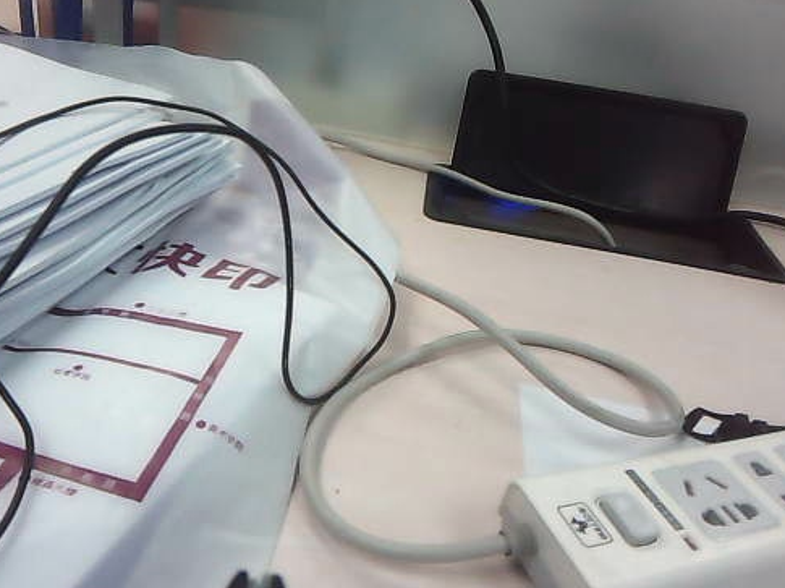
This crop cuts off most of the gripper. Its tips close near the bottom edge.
forward fingertip travel left to the plastic bag at <10, 306>: 195 mm
sideways offset of the plastic bag at <10, 306> from fingertips: left: 123 mm
sideways alignment to the grey button at <628, 517>: right: 115 mm
